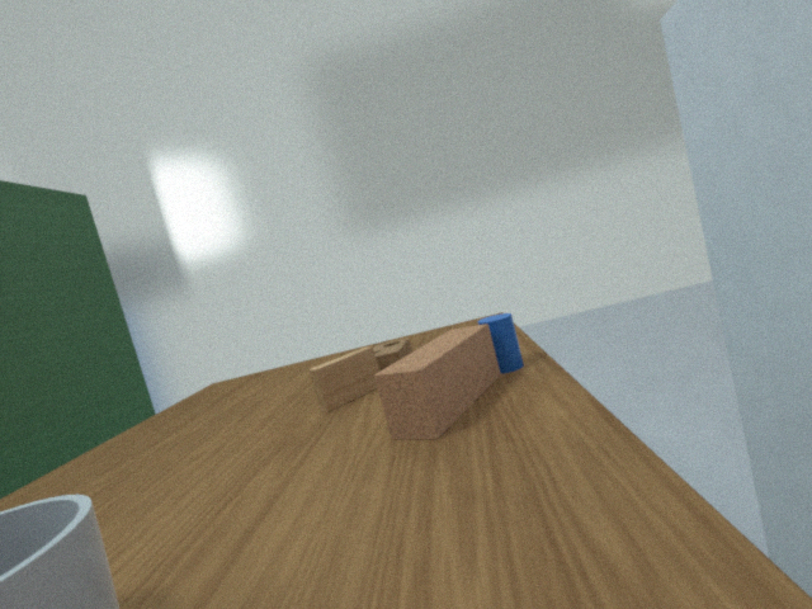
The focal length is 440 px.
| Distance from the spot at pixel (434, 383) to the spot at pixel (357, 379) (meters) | 0.164 m |
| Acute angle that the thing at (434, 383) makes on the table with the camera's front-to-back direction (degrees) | 33° |
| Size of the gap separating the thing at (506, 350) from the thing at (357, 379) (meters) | 0.117 m |
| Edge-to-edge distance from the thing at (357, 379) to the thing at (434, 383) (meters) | 0.095 m |
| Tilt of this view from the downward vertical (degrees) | 85° |
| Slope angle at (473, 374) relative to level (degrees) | 90° |
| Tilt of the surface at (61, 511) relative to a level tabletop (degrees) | 88° |
